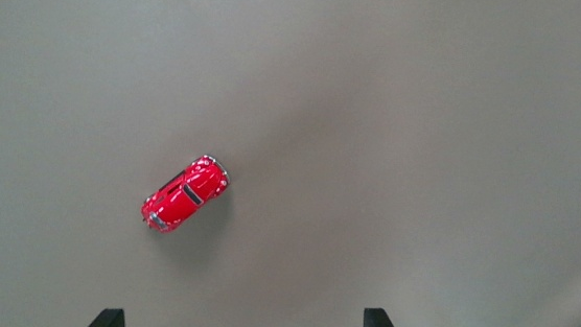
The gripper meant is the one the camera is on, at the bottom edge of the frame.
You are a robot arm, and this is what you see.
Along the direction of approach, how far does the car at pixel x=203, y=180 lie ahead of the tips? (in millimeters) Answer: 254 millimeters.
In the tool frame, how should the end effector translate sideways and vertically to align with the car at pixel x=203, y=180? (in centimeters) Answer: 5.9 centimeters left and 2.4 centimeters up.
